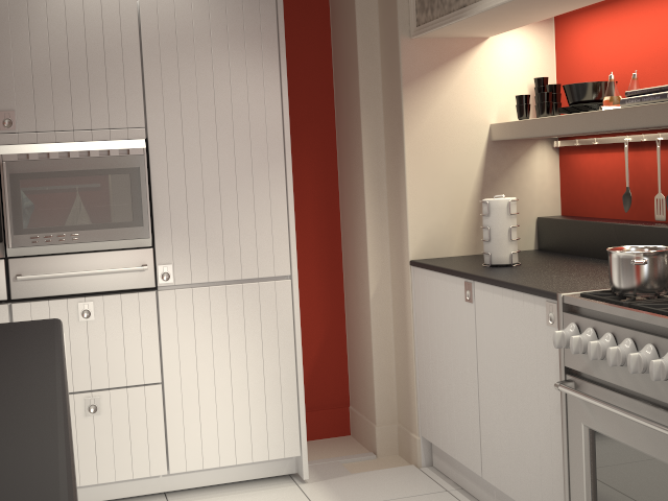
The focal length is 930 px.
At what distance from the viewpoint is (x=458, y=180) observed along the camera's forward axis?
4.52m

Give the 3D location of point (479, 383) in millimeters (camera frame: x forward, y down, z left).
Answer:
(3856, 548, -599)

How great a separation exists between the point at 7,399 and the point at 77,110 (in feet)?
7.30

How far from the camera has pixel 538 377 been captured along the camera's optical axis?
11.1ft

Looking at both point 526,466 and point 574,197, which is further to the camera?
point 574,197

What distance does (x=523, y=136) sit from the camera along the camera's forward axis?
13.9 feet

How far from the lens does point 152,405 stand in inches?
163

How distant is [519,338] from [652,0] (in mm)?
1558

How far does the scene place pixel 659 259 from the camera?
2.95 metres

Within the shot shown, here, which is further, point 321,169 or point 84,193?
point 321,169

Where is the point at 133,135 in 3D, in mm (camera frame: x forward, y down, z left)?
(4015, -505, 880)

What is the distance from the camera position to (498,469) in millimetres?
3754

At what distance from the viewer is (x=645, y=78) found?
13.0 ft

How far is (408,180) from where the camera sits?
4.45 meters

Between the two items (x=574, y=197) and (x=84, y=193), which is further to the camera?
(x=574, y=197)

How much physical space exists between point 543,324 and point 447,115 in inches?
58.8

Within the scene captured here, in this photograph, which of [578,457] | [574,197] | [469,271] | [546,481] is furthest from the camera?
[574,197]

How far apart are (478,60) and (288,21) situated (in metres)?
1.08

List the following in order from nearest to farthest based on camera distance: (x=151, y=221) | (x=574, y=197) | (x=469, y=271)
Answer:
(x=469, y=271)
(x=151, y=221)
(x=574, y=197)

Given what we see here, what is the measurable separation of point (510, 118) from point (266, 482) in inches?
83.8

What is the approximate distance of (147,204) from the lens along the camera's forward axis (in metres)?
4.03

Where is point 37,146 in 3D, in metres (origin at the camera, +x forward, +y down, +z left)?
(3.89, -0.44, 1.26)

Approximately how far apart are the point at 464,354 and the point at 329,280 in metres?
1.30
